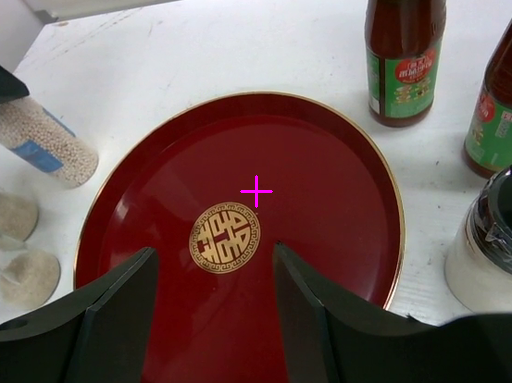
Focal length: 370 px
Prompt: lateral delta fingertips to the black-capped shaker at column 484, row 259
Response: 13.7 cm to the right

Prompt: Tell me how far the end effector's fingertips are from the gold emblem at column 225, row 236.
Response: ~18.6 cm

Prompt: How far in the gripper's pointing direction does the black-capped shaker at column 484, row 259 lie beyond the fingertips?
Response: ~1.5 cm

